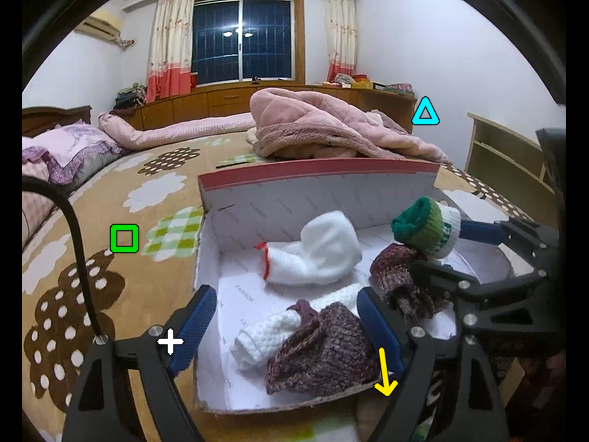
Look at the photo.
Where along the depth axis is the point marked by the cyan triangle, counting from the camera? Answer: About 1331 mm.
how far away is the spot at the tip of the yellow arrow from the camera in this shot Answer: About 99 mm.
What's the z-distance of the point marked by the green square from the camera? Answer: About 253 mm.
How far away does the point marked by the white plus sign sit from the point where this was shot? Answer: About 63 mm.
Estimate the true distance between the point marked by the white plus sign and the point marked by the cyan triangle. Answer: About 2169 mm.
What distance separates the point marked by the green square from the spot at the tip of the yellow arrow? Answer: About 370 mm.
